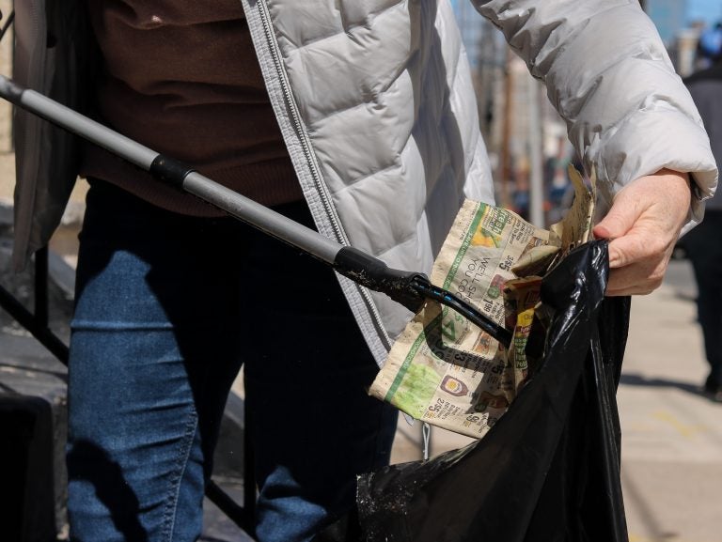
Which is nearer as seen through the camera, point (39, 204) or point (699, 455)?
point (39, 204)

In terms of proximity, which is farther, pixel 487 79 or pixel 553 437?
pixel 487 79

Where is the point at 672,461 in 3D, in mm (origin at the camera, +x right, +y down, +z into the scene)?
(1425, 873, 4848)

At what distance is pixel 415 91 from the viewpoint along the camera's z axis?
1.69m

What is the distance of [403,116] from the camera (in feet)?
5.39

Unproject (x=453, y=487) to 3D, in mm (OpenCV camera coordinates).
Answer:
(123, 287, 1406)

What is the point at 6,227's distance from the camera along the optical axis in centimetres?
352

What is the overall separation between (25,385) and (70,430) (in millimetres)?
1138

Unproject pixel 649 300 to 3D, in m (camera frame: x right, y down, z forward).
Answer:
(3.64, 0.37, 13.38)

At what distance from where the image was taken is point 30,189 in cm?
195

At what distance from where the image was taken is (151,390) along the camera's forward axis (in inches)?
72.7

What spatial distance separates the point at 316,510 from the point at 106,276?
0.55 metres

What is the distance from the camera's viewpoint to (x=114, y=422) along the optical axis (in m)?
1.83

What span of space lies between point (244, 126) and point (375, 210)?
0.30m

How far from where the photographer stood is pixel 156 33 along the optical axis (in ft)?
5.67

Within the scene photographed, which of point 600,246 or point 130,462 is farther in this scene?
point 130,462

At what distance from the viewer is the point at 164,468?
190 centimetres

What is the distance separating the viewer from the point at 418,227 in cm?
171

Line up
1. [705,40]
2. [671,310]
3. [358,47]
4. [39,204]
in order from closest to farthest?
[358,47] → [39,204] → [705,40] → [671,310]

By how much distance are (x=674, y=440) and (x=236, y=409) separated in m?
2.91

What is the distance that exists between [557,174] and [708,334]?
24.9 metres

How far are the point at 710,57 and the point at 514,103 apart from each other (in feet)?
174

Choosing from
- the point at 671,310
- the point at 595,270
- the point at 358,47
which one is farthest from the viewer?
the point at 671,310
